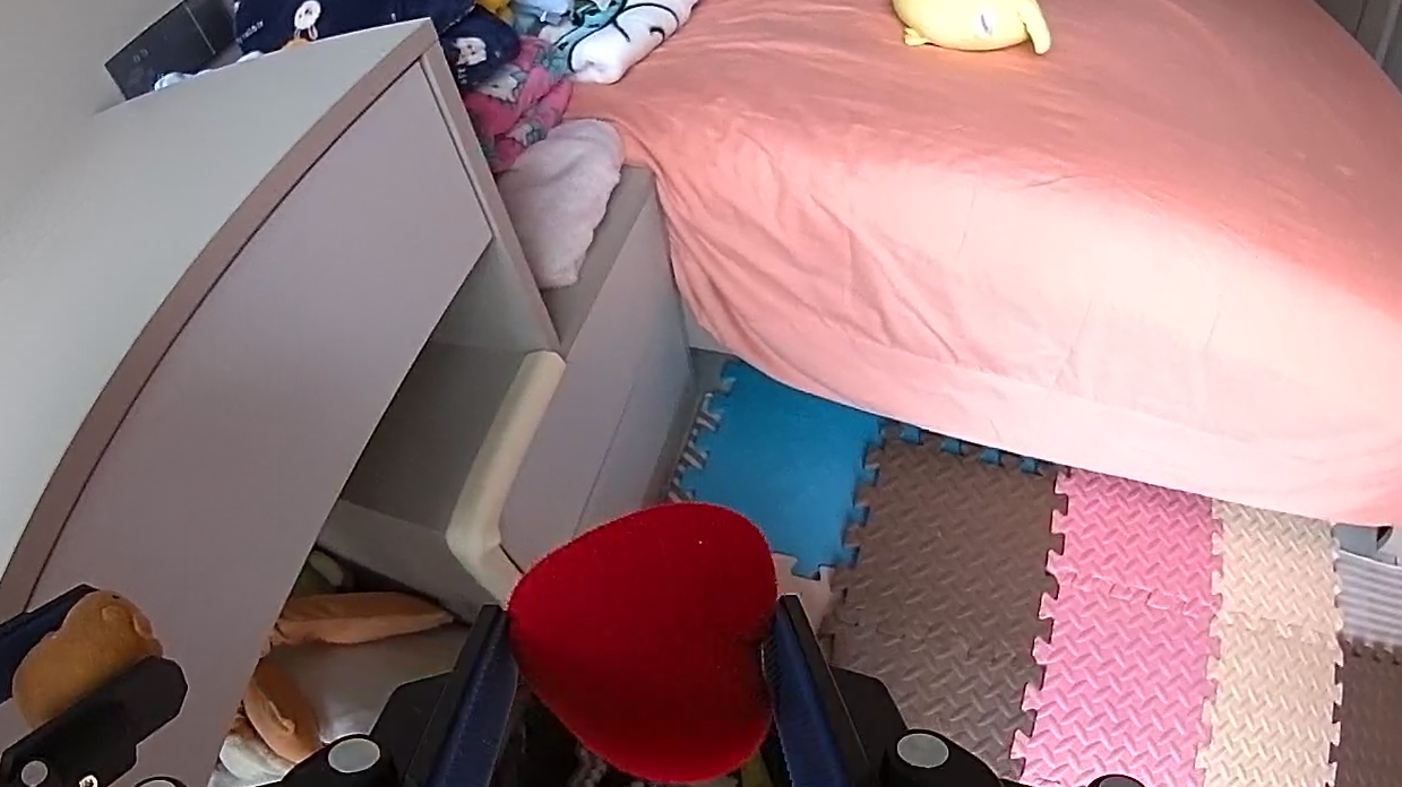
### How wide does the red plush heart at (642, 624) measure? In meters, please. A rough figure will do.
About 0.04 meters.

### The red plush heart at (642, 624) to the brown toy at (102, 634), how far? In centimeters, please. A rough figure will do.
Close to 13 centimeters.

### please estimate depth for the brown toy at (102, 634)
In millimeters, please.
About 123 millimeters from the camera.

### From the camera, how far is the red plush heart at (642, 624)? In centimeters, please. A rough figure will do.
Maybe 11 centimeters.

